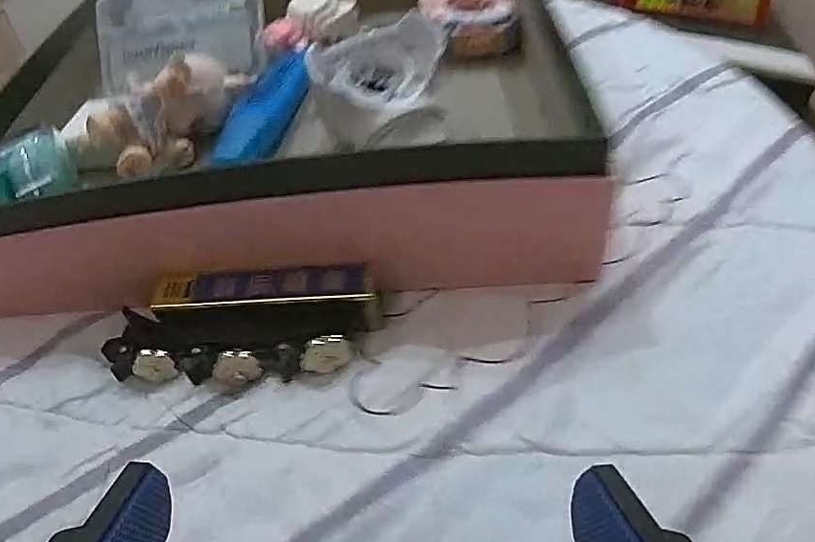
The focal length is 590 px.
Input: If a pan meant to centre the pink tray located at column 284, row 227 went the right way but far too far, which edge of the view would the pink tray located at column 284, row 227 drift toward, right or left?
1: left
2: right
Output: 2
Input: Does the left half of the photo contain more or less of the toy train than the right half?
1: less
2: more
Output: 2
